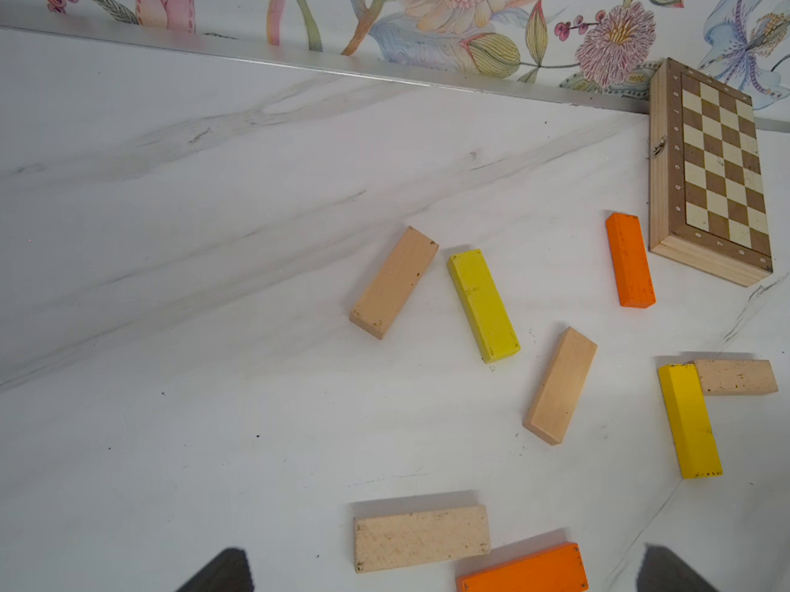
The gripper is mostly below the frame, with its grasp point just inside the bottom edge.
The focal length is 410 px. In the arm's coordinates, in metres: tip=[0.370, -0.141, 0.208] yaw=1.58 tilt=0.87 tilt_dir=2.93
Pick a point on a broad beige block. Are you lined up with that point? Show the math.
Broad beige block: pixel (410, 539)
Where the gripper would land if lowered straight down: (375, 535)
Error right in the image ≈ 0.022 m
Error up in the image ≈ -0.002 m
Image right, in the arm's axes = (cos(yaw), sin(yaw)) = (cos(1.58), sin(1.58)) = (-0.009, 1.000)
Image up, in the arm's axes = (-sin(yaw), cos(yaw)) = (-1.000, -0.009)
Move = error right × image right + error up × image up = 0.022 × (-0.009, 1.000) + (-0.002) × (-1.000, -0.009) = (0.002, 0.022) m
Target = tip + move = (0.370, -0.141) + (0.002, 0.022) = (0.372, -0.119) m
Distance to move = √(0.002² + 0.022²) = 0.022 m
Lined up (within 0.02 m)? 0.022 ≥ 0.02, so no
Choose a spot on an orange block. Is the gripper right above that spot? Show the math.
Orange block: pixel (531, 582)
Where the gripper would land if lowered straight down: (375, 535)
Error right in the image ≈ 0.105 m
Error up in the image ≈ -0.028 m
Image right, in the arm's axes = (cos(yaw), sin(yaw)) = (cos(1.58), sin(1.58)) = (-0.009, 1.000)
Image up, in the arm's axes = (-sin(yaw), cos(yaw)) = (-1.000, -0.009)
Move = error right × image right + error up × image up = 0.105 × (-0.009, 1.000) + (-0.028) × (-1.000, -0.009) = (0.027, 0.105) m
Target = tip + move = (0.370, -0.141) + (0.027, 0.105) = (0.397, -0.036) m
Distance to move = √(0.027² + 0.105²) = 0.108 m
Lined up (within 0.02 m)? 0.108 ≥ 0.02, so no
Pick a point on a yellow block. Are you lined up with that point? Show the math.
Yellow block: pixel (482, 303)
Where the gripper would land if lowered straight down: (375, 535)
Error right in the image ≈ 0.075 m
Error up in the image ≈ 0.159 m
Image right, in the arm's axes = (cos(yaw), sin(yaw)) = (cos(1.58), sin(1.58)) = (-0.009, 1.000)
Image up, in the arm's axes = (-sin(yaw), cos(yaw)) = (-1.000, -0.009)
Move = error right × image right + error up × image up = 0.075 × (-0.009, 1.000) + 0.159 × (-1.000, -0.009) = (-0.160, 0.074) m
Target = tip + move = (0.370, -0.141) + (-0.160, 0.074) = (0.210, -0.067) m
Distance to move = √((-0.160)² + 0.074²) = 0.176 m
Lined up (within 0.02 m)? 0.176 ≥ 0.02, so no
